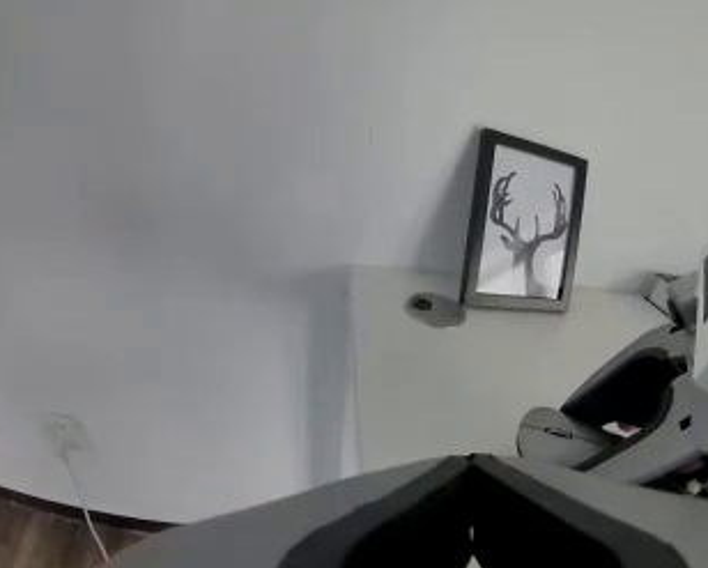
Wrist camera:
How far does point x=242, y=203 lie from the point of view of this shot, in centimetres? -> about 39.1cm
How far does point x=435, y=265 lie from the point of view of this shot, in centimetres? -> about 43.5cm
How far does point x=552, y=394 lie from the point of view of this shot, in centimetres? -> about 26.1cm
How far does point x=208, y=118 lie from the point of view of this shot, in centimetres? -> about 34.6cm
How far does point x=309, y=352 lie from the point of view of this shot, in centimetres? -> about 48.6cm
